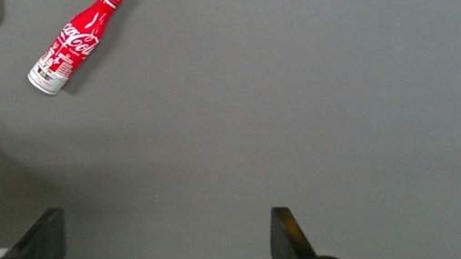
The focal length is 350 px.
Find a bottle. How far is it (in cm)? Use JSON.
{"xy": [79, 36], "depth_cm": 51.0}
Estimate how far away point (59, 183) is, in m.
0.60
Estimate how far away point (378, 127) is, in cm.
59.1
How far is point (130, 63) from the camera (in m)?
0.57
